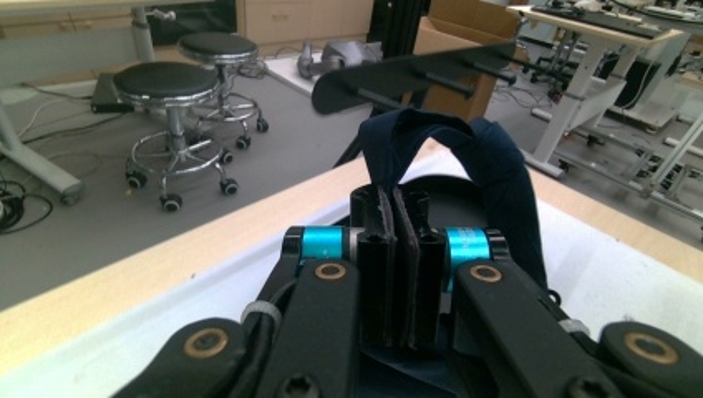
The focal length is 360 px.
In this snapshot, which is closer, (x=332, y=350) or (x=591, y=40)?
(x=332, y=350)

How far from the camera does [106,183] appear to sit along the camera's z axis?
1.360m

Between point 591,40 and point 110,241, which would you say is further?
point 591,40

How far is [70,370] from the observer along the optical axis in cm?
23.3

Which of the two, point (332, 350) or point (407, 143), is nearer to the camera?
point (332, 350)

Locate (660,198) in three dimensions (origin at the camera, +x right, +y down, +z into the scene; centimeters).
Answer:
(153.2, -0.5, 177.0)

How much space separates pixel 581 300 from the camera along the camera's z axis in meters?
0.343

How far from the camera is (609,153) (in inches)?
88.23

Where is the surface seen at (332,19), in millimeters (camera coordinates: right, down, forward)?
(-162, -1509, 3004)

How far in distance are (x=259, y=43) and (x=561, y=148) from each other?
86.85 inches

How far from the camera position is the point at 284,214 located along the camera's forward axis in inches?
16.08

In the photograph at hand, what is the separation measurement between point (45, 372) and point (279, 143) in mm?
1601

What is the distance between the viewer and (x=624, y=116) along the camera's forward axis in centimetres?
272.9

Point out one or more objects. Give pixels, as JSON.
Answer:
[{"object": "dark blue cloth strap", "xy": [465, 156]}]

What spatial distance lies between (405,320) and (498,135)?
2.59 inches

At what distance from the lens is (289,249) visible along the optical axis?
0.085m

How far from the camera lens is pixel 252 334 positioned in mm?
61

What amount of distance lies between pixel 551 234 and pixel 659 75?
319.5cm
